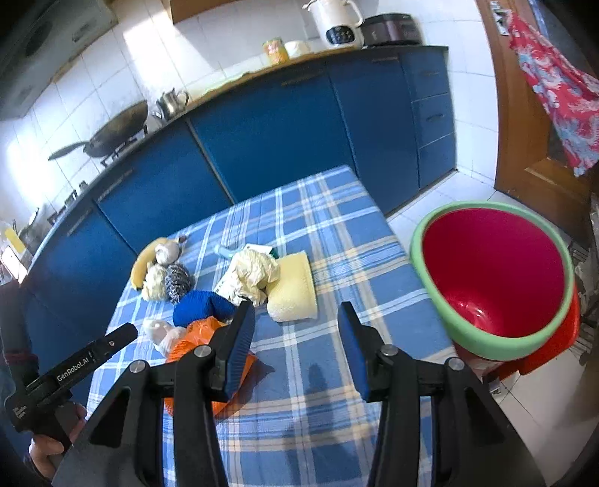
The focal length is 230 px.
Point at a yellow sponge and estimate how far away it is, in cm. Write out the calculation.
Position in the image: (292, 295)
Opposite edges: (266, 289), (313, 284)
Apparent size = sqrt((313 - 266)**2 + (289 - 284)**2) = 47 px
Actual size ~ 5.1 cm
Distance from the camera = focal length * actual size / apparent size = 230 * 5.1 / 47 = 25.0 cm
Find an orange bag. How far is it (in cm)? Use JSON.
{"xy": [200, 330], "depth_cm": 19.0}
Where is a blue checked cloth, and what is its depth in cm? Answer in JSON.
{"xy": [298, 423], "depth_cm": 15.3}
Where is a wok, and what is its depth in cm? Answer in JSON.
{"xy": [130, 120], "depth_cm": 55.7}
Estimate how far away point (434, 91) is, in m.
0.78
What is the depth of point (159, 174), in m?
0.56
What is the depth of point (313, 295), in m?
0.23
